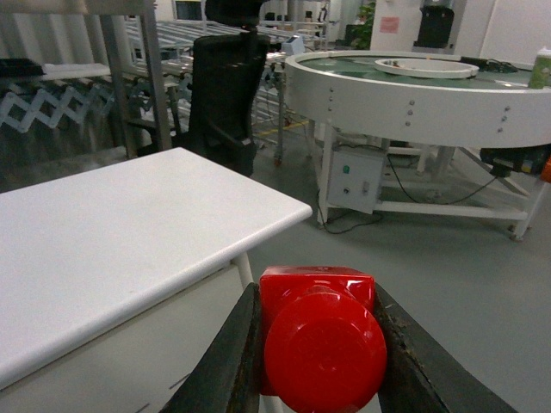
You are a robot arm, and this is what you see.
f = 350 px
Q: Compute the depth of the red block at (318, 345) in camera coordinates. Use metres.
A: 0.072 m
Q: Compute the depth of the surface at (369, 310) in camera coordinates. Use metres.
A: 0.089 m
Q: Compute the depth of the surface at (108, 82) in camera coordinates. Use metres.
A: 1.746 m
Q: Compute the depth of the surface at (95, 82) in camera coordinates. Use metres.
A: 1.714 m
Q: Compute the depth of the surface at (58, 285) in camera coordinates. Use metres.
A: 0.489 m
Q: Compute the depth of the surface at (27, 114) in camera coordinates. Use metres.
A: 1.508 m
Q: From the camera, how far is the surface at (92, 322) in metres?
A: 0.433 m
